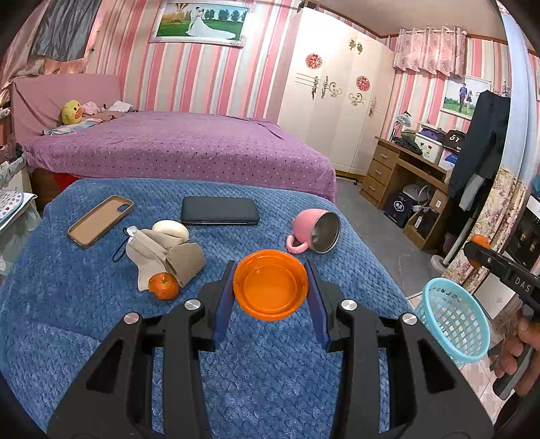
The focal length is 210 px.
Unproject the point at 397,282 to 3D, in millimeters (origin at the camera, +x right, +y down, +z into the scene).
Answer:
(805, 423, 1090)

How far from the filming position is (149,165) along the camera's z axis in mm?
884

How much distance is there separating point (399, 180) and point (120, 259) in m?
2.355

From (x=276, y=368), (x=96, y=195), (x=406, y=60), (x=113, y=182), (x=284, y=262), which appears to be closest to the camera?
(x=284, y=262)

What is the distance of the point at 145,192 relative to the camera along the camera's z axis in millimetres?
397

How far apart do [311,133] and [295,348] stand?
2519 mm

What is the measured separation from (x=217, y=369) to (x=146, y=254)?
0.565ft

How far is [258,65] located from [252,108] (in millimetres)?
640

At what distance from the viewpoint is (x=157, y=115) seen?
5.847 feet

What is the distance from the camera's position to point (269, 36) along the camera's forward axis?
2082mm

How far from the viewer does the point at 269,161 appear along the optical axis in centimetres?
103.4

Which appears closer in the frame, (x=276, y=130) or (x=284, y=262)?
(x=284, y=262)

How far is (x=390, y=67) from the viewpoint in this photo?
205.2cm

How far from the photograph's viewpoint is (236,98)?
2503 mm

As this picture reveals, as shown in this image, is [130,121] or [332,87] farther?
[332,87]

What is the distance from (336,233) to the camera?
0.389 meters

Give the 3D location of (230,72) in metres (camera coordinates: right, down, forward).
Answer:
(-0.526, -1.905, 2.283)

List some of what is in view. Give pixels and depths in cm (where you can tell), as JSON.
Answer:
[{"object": "blanket", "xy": [84, 304]}, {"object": "cloth pouch", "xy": [165, 254]}, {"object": "orange lid", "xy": [271, 284], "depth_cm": 11.1}]
